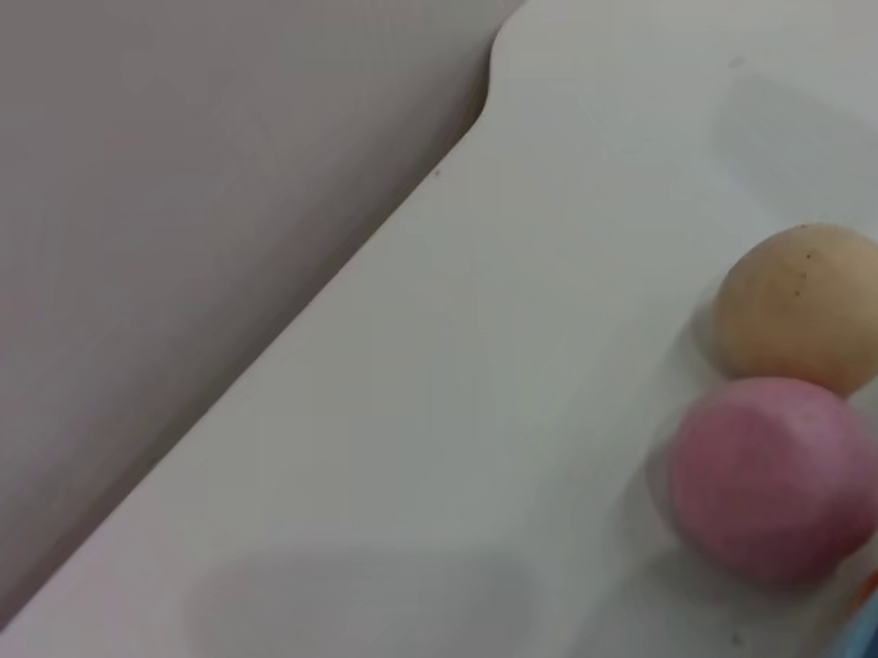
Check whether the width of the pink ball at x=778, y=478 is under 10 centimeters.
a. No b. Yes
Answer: b
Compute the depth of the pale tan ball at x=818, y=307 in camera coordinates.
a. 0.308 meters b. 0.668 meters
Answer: a
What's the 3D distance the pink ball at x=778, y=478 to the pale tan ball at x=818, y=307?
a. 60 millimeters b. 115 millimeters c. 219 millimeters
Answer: a
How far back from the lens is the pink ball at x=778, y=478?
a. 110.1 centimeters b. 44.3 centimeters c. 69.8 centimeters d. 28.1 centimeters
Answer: d
